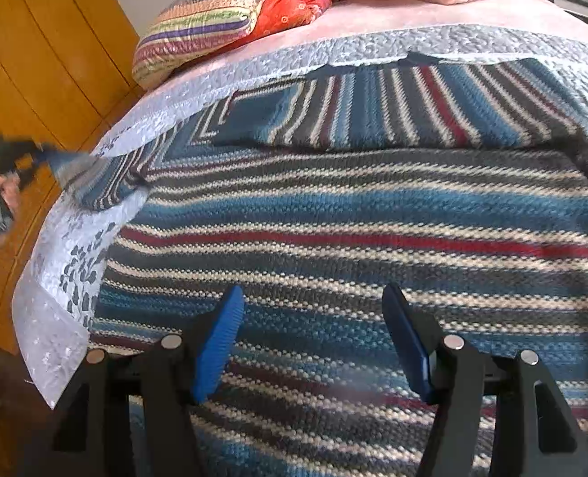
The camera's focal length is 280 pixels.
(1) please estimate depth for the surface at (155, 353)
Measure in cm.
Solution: 7.1 cm
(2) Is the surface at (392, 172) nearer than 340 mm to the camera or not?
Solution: Yes
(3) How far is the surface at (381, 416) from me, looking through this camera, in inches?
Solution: 4.8 in
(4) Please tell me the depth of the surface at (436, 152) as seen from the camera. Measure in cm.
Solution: 20.1 cm
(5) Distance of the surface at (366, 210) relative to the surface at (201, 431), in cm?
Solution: 20.2 cm
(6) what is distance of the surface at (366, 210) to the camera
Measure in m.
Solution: 0.201 m
